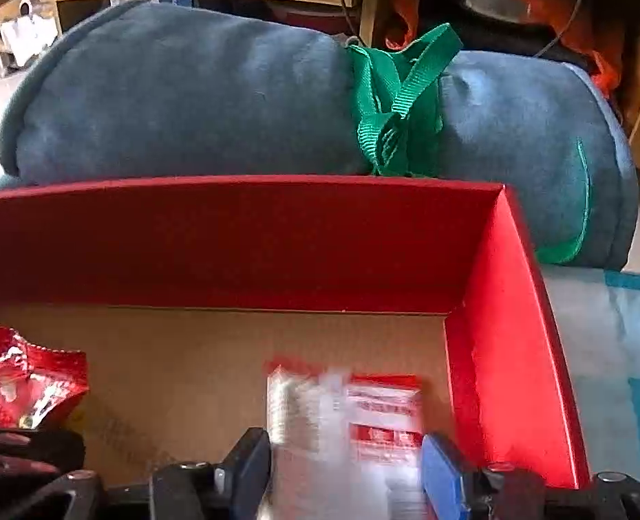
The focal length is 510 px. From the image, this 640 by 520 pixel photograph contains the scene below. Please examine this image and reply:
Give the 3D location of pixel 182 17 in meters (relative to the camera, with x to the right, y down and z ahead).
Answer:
(-0.089, -0.159, 0.298)

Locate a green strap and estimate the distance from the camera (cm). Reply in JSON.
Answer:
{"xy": [402, 106], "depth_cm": 25.0}

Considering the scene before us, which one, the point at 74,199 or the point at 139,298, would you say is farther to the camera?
the point at 139,298

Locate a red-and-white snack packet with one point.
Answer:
[347, 450]

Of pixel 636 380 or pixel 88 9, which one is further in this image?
pixel 88 9

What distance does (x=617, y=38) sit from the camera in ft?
2.126

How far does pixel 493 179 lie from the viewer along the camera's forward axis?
0.820ft

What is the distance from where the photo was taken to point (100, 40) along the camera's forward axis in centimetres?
24.9

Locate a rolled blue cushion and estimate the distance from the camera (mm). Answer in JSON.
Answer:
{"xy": [216, 100], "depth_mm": 245}

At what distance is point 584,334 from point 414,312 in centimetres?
8.4

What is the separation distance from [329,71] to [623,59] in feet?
2.124

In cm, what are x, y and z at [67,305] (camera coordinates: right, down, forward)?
(-13.1, 2.0, 24.2)

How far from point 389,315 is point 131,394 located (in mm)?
120

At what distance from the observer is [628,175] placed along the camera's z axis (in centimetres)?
24.4

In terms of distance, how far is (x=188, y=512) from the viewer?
75 mm

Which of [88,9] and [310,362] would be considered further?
[88,9]

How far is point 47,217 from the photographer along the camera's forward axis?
211mm

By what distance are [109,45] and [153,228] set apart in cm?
12.1

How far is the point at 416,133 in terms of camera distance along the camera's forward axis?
0.252m

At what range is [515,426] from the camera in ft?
0.498
